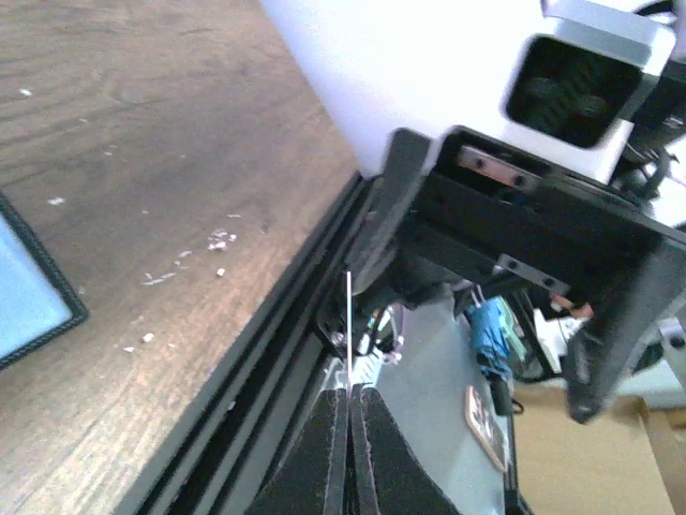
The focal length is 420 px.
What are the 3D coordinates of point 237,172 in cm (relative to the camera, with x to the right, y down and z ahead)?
(-11.2, -9.1, 42.8)

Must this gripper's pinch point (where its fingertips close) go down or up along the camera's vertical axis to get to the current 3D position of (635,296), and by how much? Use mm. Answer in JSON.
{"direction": "up", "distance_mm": 22}

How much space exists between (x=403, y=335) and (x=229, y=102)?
370 millimetres

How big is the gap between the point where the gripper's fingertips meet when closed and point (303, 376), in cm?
31.4

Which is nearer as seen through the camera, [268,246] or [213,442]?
[213,442]

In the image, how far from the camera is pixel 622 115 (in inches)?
6.05

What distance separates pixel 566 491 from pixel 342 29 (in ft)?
9.279

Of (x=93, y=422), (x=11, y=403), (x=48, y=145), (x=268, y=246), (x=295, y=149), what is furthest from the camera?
(x=295, y=149)

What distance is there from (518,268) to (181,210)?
0.266 m

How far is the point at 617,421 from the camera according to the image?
2.859 meters

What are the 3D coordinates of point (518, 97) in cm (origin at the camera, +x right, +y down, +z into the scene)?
(7.0, -6.7, 17.0)

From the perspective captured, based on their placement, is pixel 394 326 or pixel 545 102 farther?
pixel 394 326

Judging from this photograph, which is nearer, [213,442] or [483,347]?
[213,442]

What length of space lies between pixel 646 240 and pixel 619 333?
0.049m

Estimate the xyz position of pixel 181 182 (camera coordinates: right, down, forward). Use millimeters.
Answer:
(-142, -67, 359)

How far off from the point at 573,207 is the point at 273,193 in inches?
13.45

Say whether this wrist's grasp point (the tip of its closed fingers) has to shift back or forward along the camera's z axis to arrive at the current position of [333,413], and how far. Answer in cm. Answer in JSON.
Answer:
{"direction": "back", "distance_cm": 1.7}

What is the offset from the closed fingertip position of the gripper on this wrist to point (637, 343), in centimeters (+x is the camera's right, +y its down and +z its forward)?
(10.1, -0.6, 5.1)

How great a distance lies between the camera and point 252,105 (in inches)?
19.42

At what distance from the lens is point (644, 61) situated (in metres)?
0.136

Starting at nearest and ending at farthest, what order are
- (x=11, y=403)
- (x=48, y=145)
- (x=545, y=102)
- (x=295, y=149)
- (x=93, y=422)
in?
(x=545, y=102), (x=11, y=403), (x=93, y=422), (x=48, y=145), (x=295, y=149)

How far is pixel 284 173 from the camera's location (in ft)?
1.638

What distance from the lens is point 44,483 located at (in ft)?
0.688

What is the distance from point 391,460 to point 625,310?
0.132 metres

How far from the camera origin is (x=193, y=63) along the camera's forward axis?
1.415ft

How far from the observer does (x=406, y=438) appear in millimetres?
506

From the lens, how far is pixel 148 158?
13.35 inches
